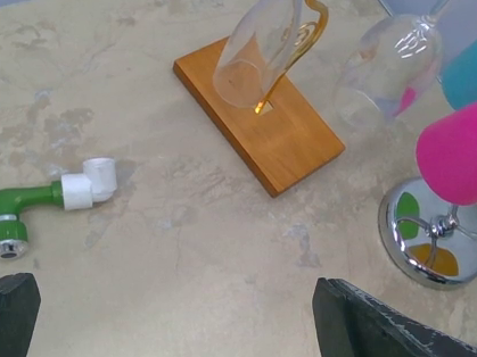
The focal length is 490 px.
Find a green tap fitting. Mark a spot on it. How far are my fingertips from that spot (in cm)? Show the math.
Where the fingertips would meet: at (173, 287), depth ~ 14.8 cm
Green tap fitting: at (2, 202), depth ~ 48.7 cm
Forward = object depth - fingertip depth = 48.7 - 14.8 = 33.9 cm
Right of the fingertips ~ -18.9 cm
Down from the fingertips ~ -2.8 cm
Total distance = sqrt(forward**2 + right**2 + down**2) = sqrt(33.9**2 + (-18.9)**2 + (-2.8)**2) = 38.9 cm
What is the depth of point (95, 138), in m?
0.57
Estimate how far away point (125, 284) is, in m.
0.51
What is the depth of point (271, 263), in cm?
55.6
